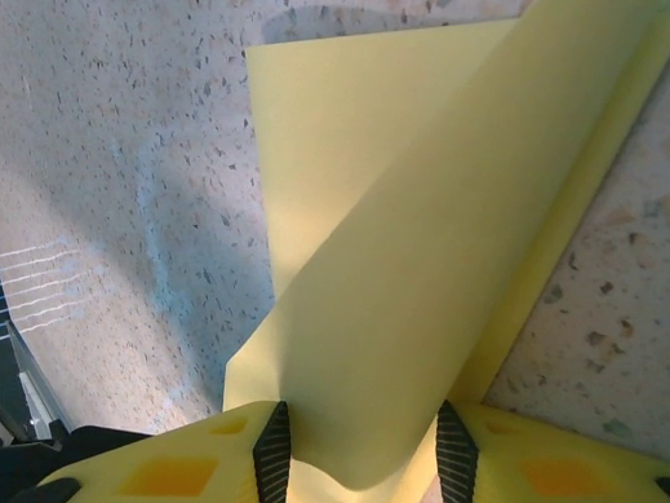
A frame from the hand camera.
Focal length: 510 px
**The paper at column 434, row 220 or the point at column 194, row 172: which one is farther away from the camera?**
the point at column 194, row 172

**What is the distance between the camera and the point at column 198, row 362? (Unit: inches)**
about 7.4in

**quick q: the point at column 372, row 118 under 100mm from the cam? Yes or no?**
yes

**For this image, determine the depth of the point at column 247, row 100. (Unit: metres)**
about 0.118m

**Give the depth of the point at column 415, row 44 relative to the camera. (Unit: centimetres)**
about 7.5cm

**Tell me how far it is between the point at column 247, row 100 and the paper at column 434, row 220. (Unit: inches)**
about 2.6in

